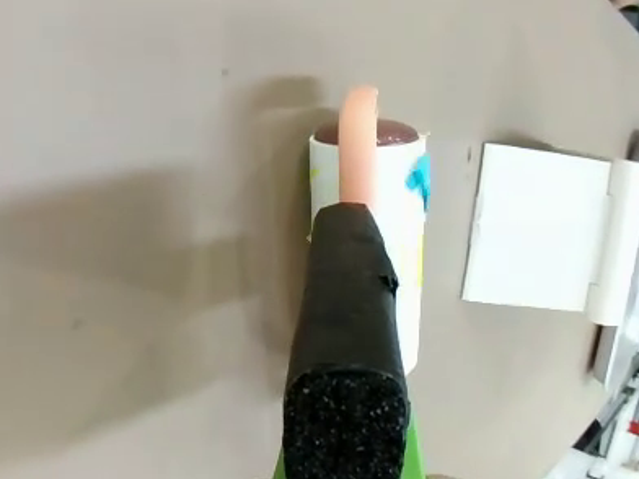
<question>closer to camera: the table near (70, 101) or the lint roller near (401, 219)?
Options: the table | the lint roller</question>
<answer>the table</answer>
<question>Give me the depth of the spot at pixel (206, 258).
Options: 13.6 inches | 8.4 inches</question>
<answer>8.4 inches</answer>
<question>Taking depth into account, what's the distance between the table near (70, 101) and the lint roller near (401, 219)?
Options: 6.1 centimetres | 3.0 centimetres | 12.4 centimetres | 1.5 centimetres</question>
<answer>12.4 centimetres</answer>
